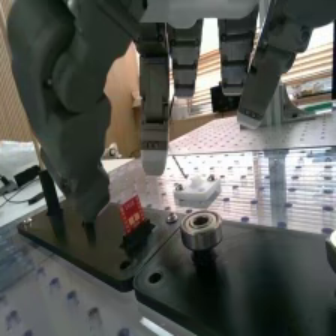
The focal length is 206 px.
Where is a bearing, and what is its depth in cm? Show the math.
Position in the image: (201, 230)
Opposite edges: (180, 231), (221, 231)
Size in the image = 221 - 180 = 41 px
True size ~ 2.2 cm
Distance from the camera = focal length * true size / size in the image = 206 * 2.2 / 41 = 11.1 cm
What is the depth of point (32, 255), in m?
0.184
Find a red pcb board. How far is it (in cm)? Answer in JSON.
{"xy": [131, 213], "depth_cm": 15.4}
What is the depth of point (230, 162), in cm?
28.2
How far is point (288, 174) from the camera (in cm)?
20.5
